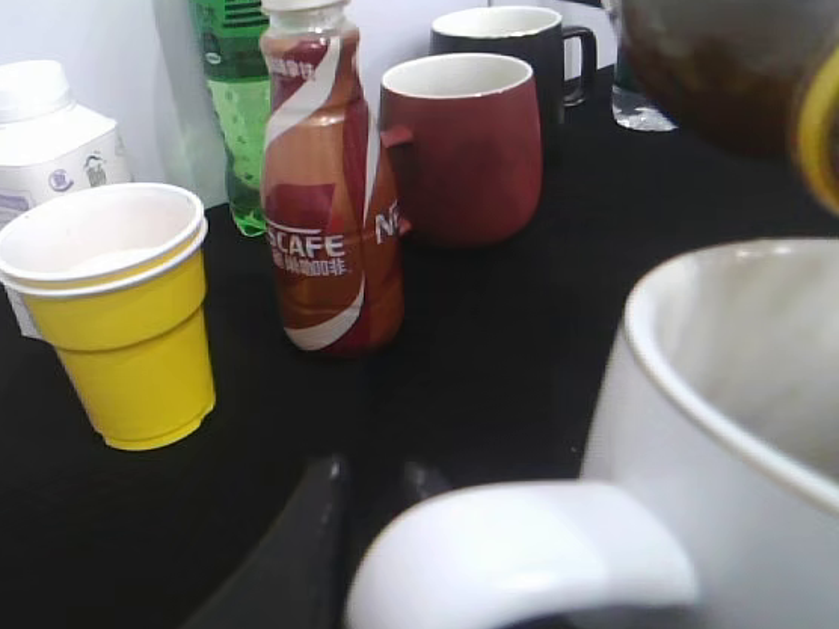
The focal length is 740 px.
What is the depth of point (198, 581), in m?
0.221
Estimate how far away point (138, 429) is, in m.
0.269
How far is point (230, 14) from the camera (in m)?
0.348
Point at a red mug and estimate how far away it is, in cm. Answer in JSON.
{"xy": [464, 145], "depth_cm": 35.3}
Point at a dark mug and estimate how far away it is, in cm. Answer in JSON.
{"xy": [506, 47], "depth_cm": 42.5}
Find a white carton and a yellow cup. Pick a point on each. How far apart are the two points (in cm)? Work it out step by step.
White carton: at (30, 145), depth ≈ 29.7 cm
Yellow cup: at (122, 317), depth ≈ 24.1 cm
Offset in the image plane ≈ 8.7 cm
Depth offset = 29.7 − 24.1 = 5.6 cm
Distance = √(offset in the image plane² + depth offset²) = √(8.7² + 5.6²) = 10.3 cm
